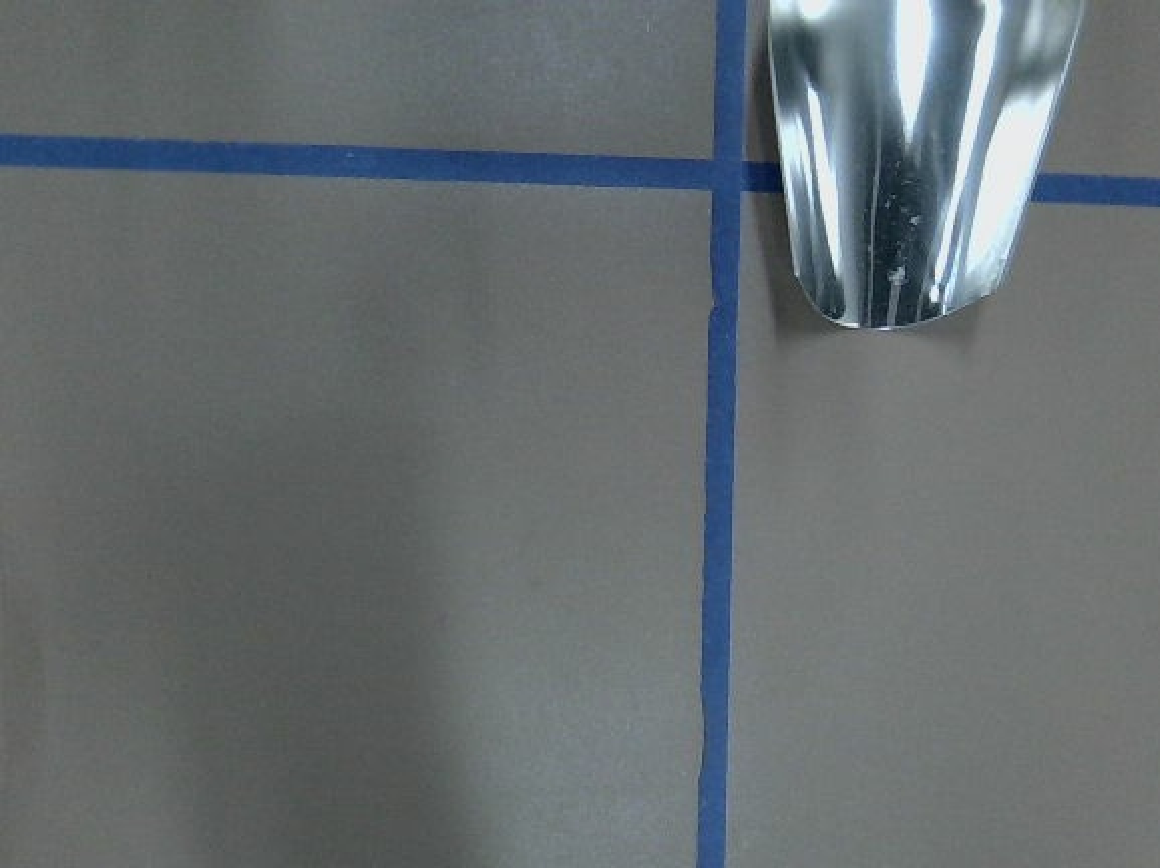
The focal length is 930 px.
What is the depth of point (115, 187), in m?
0.29
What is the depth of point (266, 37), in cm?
29.7
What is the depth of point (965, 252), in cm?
29.8
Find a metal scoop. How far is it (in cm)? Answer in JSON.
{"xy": [927, 252], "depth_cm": 29.8}
